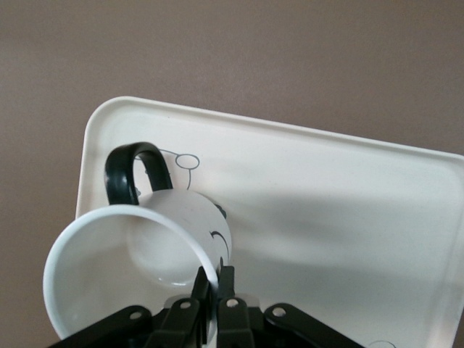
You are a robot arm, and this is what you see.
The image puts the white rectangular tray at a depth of 22.2 centimetres.
